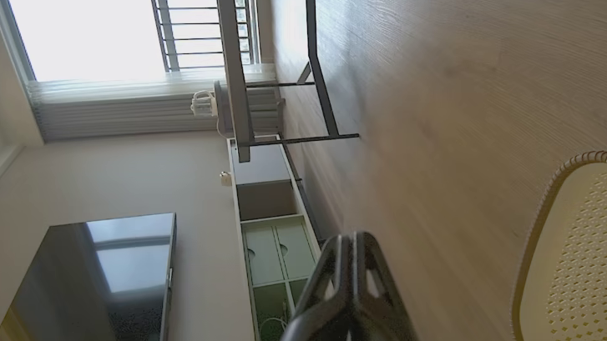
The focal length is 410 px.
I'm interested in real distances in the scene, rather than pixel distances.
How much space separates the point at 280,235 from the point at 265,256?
0.517ft

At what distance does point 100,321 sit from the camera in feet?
6.207

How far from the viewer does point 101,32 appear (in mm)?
3590

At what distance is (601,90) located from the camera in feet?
1.637

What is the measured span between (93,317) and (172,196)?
1.108 metres

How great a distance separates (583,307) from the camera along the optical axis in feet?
1.508

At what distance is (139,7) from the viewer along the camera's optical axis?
3550 mm

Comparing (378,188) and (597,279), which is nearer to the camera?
(597,279)

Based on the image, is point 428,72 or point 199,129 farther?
point 199,129

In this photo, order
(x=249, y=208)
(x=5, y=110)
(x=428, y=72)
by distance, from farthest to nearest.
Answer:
(x=5, y=110) → (x=249, y=208) → (x=428, y=72)

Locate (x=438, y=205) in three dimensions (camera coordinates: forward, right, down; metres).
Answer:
(0.983, 0.332, 0.087)

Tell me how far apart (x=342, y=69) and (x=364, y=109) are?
31.6 centimetres

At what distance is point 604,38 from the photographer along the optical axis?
48.8 cm

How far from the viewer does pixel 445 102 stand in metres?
0.904

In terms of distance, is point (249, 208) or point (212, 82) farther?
point (212, 82)

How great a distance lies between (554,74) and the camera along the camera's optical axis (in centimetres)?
57.7

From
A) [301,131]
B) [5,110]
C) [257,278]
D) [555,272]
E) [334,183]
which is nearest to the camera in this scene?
[555,272]

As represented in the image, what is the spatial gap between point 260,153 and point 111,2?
2.004m

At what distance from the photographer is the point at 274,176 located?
2.365 meters

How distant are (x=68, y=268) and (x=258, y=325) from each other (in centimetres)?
110.3

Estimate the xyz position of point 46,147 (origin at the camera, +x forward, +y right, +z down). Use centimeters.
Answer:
(353.9, -205.9, -17.9)

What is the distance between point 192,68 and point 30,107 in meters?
1.286

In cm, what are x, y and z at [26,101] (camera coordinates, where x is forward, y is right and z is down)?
(345.2, -216.0, -54.1)
